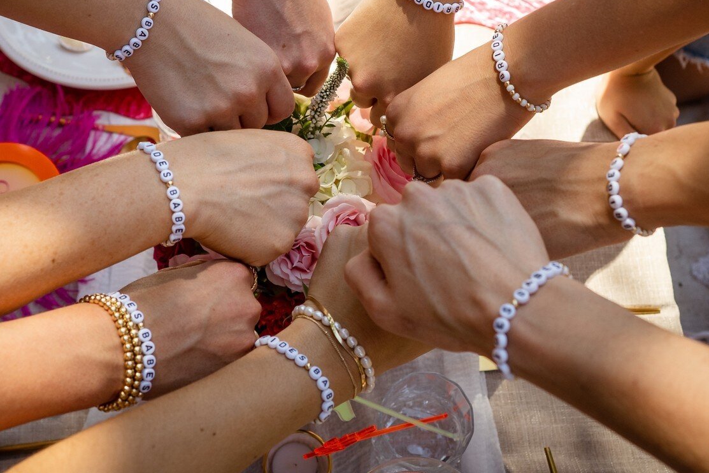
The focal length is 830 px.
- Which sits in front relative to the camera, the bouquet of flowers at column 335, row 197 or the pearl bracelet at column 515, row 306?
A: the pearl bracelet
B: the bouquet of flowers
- A
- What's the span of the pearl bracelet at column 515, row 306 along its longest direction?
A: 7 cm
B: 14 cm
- A
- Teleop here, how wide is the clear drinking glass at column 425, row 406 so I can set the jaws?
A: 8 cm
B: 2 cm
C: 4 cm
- A
